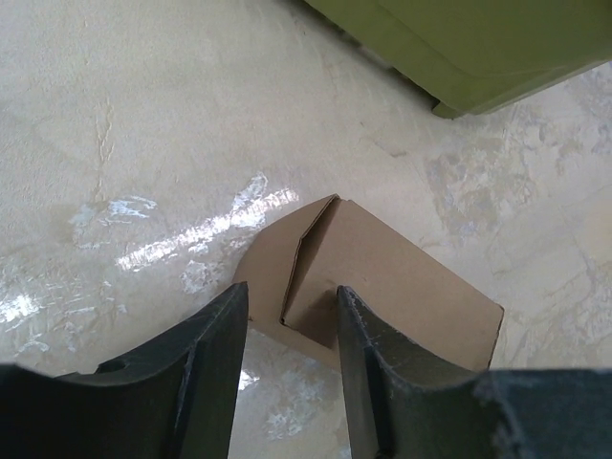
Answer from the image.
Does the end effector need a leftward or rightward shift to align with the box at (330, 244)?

Right

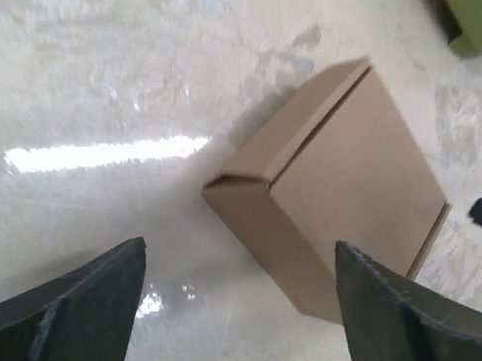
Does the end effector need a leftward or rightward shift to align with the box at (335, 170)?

Right

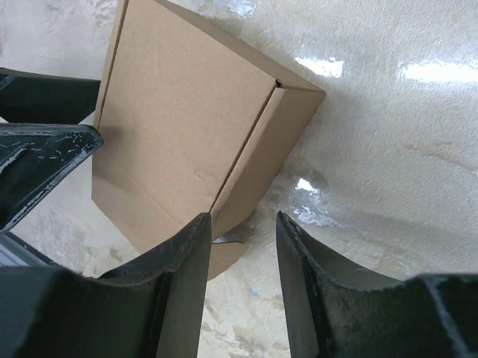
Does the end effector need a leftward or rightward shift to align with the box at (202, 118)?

Left

